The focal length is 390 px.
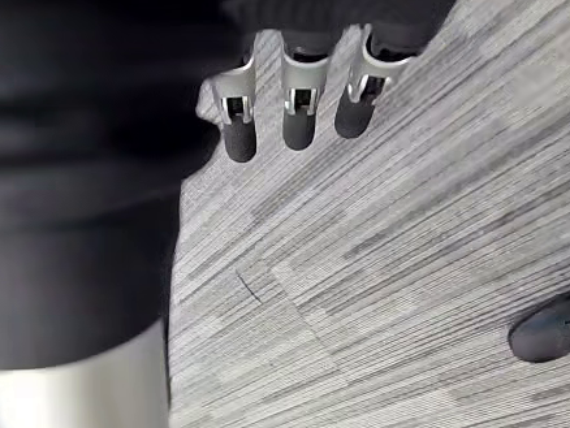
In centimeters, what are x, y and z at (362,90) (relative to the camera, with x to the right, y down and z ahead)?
(2.9, -4.7, 15.6)

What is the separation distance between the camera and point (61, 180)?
0.06 m

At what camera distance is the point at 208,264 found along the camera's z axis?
35.30 inches

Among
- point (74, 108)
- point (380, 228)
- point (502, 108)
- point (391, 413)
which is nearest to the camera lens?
point (74, 108)

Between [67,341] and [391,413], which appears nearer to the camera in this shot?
[67,341]

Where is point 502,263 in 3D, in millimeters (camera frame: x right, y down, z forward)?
(337, 78, 641)

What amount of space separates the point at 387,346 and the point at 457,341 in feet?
0.40

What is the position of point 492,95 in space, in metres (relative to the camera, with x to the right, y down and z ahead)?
(0.297, -0.170, 0.600)

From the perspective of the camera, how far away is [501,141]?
0.61m

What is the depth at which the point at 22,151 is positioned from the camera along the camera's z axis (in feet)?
0.17

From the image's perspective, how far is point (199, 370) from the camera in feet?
3.29

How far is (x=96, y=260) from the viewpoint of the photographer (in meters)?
0.06

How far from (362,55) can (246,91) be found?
0.04 meters

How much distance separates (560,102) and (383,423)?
0.66 m

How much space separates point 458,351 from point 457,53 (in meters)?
0.49

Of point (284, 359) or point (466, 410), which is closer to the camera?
point (466, 410)

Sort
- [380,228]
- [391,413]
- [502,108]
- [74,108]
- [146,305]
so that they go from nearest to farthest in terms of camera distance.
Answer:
[74,108]
[146,305]
[502,108]
[380,228]
[391,413]

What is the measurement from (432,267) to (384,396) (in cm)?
29.9

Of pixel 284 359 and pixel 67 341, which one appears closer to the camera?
pixel 67 341

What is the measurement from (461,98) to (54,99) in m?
0.65

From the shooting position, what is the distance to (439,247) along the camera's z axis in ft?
2.21

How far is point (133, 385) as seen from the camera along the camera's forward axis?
0.07 meters

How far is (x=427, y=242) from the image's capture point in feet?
2.23
